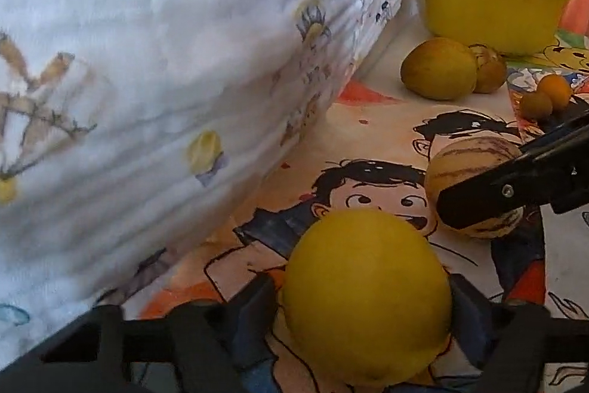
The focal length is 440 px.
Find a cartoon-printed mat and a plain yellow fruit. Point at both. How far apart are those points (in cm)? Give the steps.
Cartoon-printed mat: pixel (375, 181), depth ≈ 25.0 cm
Plain yellow fruit: pixel (364, 298), depth ≈ 11.4 cm
Difference across the image ≈ 3.0 cm
Depth difference = 25.0 − 11.4 = 13.6 cm
Straight-line distance = √(difference across the image² + depth difference²) = √(3.0² + 13.6²) = 13.9 cm
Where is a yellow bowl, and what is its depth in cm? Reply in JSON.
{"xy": [487, 12], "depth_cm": 44.6}
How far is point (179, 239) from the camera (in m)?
0.121
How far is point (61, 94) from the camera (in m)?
0.069
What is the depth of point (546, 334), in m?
0.084
